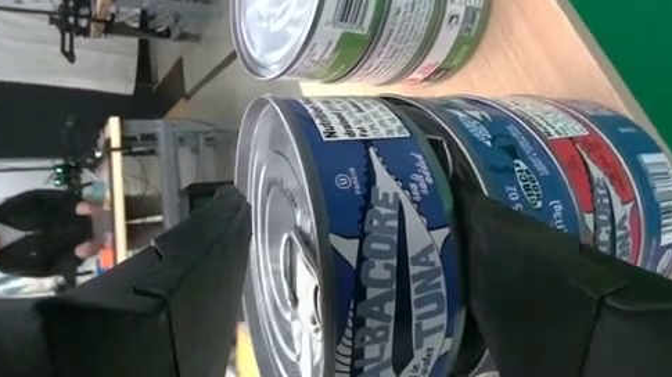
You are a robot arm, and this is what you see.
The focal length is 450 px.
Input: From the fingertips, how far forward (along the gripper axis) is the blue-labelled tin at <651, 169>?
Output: 26 mm
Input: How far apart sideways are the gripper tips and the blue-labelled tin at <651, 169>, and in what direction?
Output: 94 mm right
